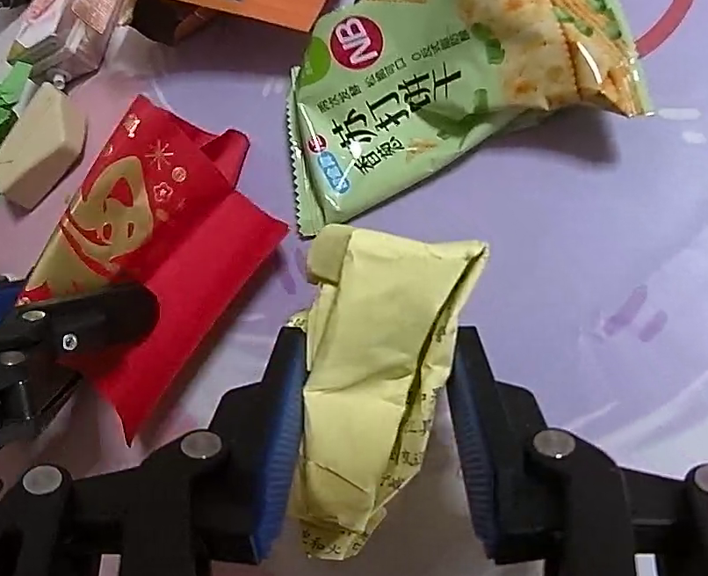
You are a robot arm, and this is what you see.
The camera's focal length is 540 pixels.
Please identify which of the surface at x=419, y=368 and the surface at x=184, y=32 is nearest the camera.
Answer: Of the surface at x=419, y=368 and the surface at x=184, y=32, the one in front from the camera's view is the surface at x=419, y=368.
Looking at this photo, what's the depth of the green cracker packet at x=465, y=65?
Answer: In this image, the depth of the green cracker packet at x=465, y=65 is roughly 15.1 centimetres.
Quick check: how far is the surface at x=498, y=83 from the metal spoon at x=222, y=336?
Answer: No metal spoon in view, so I can't say.
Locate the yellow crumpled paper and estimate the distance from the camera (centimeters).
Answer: x=385, y=346, 10.8 centimetres
